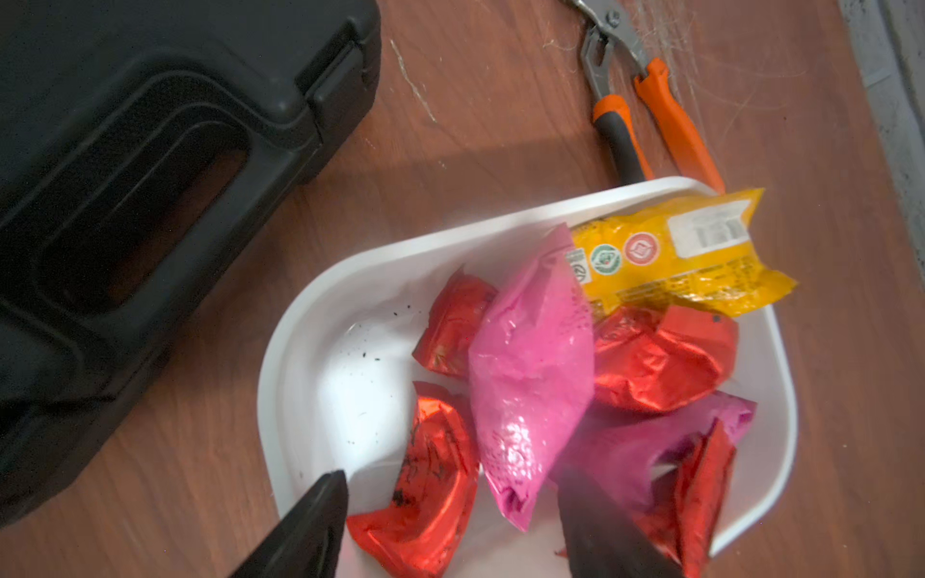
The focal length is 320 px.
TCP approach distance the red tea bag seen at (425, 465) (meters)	0.042
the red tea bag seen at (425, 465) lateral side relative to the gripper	left
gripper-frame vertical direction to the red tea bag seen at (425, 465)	down
